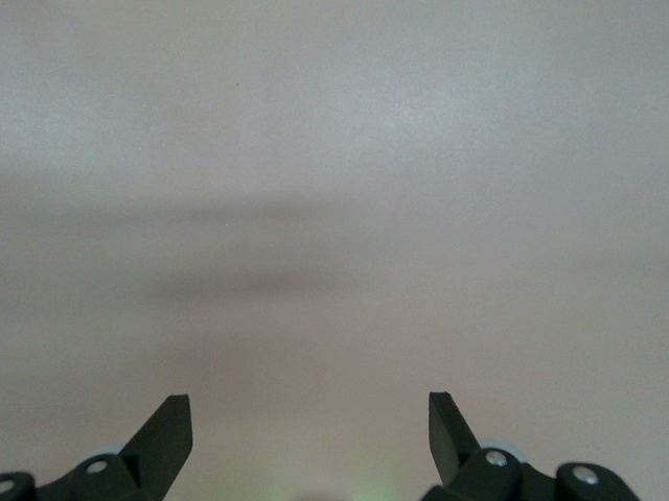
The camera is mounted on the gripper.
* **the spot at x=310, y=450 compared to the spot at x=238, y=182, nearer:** The spot at x=238, y=182
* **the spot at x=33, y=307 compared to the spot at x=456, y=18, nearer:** The spot at x=456, y=18
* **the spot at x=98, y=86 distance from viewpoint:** 517 mm
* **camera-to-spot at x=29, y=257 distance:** 574 mm
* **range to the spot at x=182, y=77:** 515 mm
